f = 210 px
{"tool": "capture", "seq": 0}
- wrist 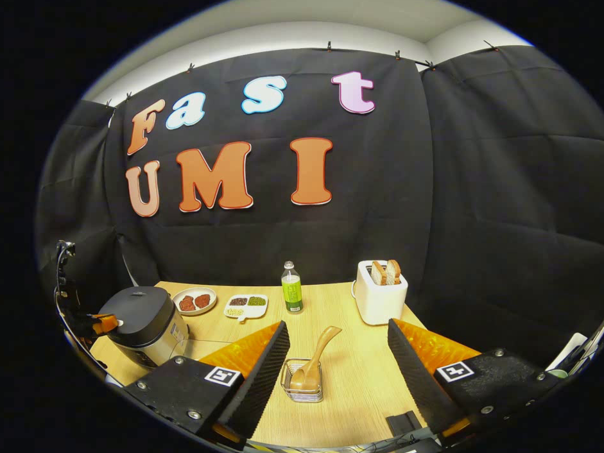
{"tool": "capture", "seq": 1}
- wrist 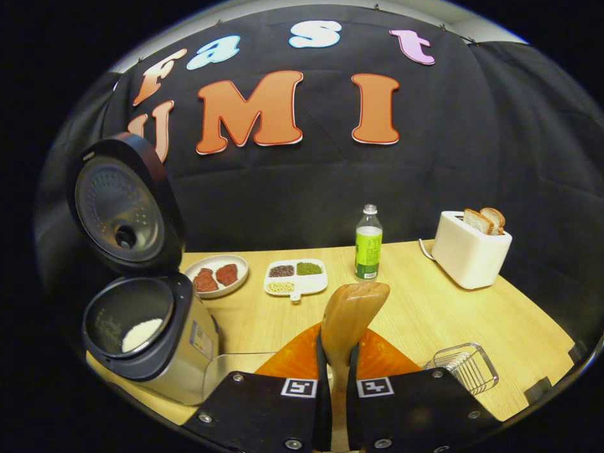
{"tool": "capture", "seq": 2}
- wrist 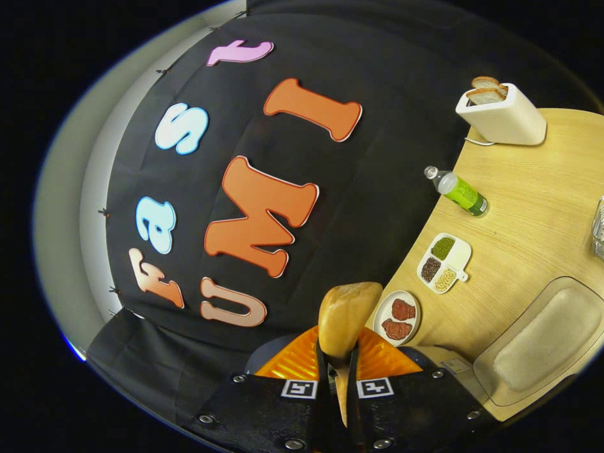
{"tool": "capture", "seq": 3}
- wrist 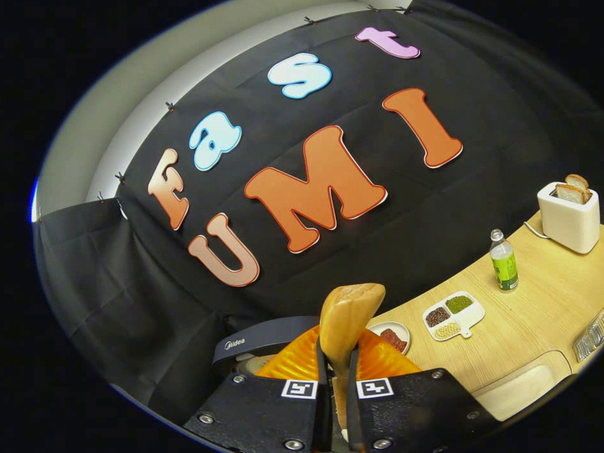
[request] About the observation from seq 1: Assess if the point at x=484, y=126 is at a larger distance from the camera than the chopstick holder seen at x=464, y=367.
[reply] Yep
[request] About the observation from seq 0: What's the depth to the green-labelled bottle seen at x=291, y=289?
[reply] 622 mm
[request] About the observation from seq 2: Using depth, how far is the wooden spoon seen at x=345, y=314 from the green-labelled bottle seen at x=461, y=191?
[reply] 435 mm
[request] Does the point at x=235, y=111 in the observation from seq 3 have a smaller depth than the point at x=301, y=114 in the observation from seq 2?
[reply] Nope
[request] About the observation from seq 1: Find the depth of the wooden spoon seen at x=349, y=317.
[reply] 93 mm
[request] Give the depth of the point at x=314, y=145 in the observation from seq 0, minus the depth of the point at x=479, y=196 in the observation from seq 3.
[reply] 288 mm
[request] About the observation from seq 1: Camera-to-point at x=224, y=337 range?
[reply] 331 mm
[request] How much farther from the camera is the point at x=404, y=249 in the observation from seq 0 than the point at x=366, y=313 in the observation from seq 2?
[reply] 775 mm
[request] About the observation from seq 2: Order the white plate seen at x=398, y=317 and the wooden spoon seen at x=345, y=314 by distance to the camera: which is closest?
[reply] The wooden spoon
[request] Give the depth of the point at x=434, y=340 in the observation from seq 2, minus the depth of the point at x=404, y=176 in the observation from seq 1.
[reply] -269 mm
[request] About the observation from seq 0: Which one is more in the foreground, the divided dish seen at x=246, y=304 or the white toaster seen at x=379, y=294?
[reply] The white toaster
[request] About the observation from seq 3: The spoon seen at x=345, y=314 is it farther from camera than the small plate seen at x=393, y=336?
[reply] Nope
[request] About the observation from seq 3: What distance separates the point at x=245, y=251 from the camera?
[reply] 777 mm
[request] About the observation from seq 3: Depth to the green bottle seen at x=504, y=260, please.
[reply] 286 mm
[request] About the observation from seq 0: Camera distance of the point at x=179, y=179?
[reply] 838 mm
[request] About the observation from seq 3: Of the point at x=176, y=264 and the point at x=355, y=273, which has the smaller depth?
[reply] The point at x=355, y=273
